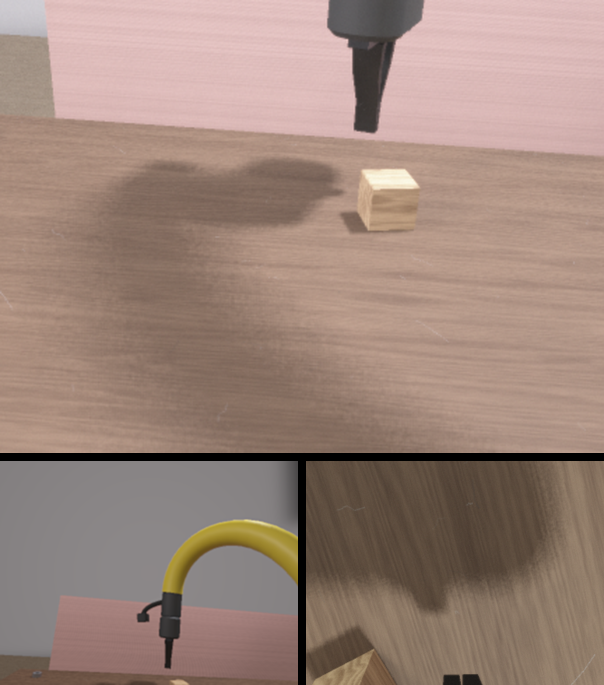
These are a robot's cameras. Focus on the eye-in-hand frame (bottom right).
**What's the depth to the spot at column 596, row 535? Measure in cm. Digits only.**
16.4

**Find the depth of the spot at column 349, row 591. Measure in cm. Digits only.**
16.6

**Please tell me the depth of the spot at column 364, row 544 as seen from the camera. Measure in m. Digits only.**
0.161

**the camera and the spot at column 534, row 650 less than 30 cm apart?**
yes

